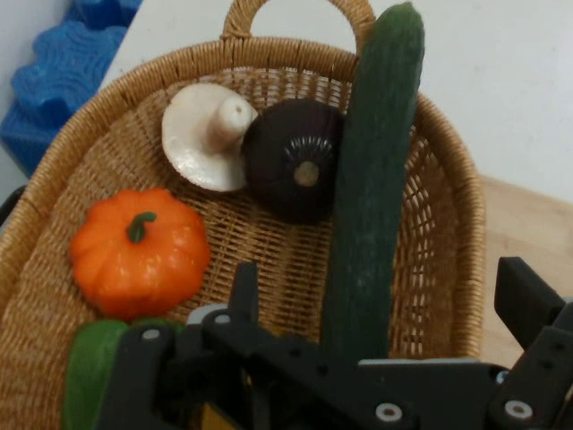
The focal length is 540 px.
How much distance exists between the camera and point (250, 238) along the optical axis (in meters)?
0.383

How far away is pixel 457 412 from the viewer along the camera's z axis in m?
0.103

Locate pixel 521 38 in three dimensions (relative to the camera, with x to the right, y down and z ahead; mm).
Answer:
(221, -167, 517)

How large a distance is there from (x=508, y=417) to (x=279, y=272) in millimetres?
283

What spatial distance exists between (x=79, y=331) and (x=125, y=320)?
0.045 metres

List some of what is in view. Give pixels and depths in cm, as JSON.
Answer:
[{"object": "cucumber", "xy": [372, 187], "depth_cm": 29.4}, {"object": "dark round vegetable", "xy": [292, 166], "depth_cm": 32.8}, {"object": "orange pumpkin", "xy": [139, 251], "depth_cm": 31.7}, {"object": "green pepper", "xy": [90, 380], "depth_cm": 26.8}]

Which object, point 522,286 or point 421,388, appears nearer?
point 421,388

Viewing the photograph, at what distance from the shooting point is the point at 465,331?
11.00 inches

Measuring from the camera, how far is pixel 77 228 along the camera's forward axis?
36.1 cm

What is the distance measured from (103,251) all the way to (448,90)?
0.329 metres

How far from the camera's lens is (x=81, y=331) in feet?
0.922

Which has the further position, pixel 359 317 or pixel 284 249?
pixel 284 249

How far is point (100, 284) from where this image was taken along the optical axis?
314 mm

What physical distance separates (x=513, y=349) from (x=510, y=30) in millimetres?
320

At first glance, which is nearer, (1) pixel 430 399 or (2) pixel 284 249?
(1) pixel 430 399

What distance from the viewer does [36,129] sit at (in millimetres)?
575

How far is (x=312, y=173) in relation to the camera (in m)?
0.328

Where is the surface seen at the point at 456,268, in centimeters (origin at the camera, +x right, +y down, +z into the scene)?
(9.7, 3.1, 31.1)
